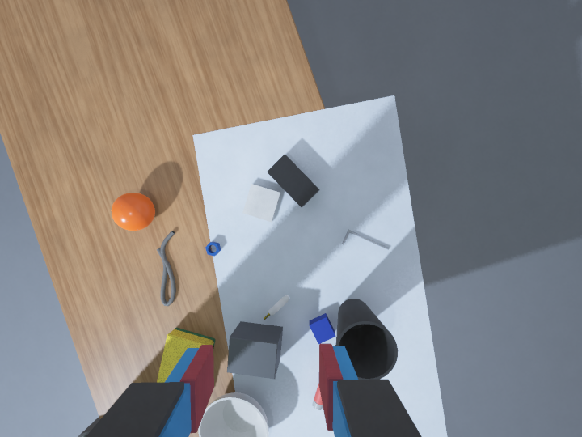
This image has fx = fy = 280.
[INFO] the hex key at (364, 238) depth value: 41 cm
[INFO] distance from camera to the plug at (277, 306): 42 cm
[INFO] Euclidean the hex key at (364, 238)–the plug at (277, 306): 16 cm
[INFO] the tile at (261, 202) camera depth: 42 cm
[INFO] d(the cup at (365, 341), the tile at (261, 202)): 24 cm
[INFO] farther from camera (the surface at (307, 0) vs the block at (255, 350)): The surface at (307, 0)
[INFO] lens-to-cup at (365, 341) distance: 38 cm
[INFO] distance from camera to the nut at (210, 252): 43 cm
